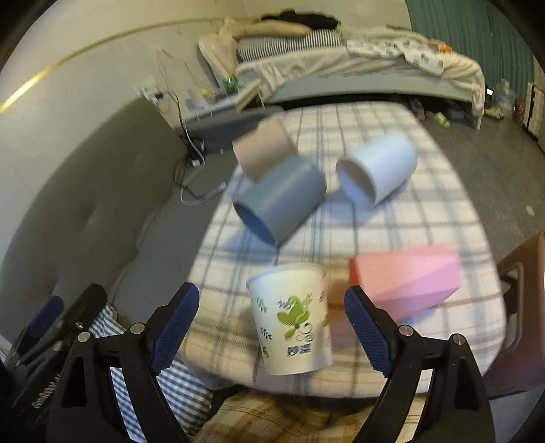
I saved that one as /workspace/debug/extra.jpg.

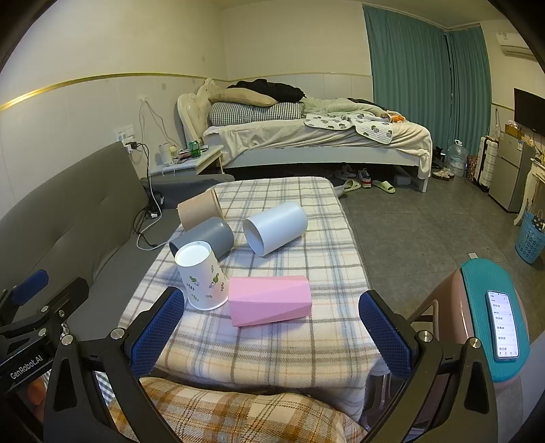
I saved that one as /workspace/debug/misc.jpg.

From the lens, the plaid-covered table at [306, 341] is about 8.9 in away.
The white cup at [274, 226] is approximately 2.6 in in width.
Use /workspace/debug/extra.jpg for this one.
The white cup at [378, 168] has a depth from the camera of 8.0 in.
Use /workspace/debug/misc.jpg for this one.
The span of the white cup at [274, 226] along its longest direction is 4.7 in.
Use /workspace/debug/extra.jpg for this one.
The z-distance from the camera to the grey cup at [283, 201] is 8.7 in.
